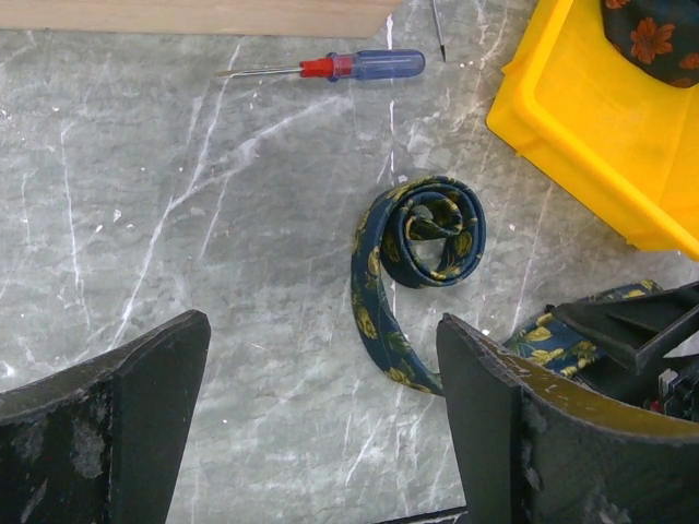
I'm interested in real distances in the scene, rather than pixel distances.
* **distance from point (269, 159) to point (209, 372):** 14.9 centimeters
* **the loose coil at (429, 231) distance from the red-and-blue screwdriver at (347, 66):** 13.4 centimeters
* **true distance point (267, 120) to point (226, 219):** 7.7 centimeters
* **farther target (point (663, 254), the red-and-blue screwdriver at (347, 66)):** Point (663, 254)
* **the loose coil at (429, 231) camera distance:** 34.7 centimeters
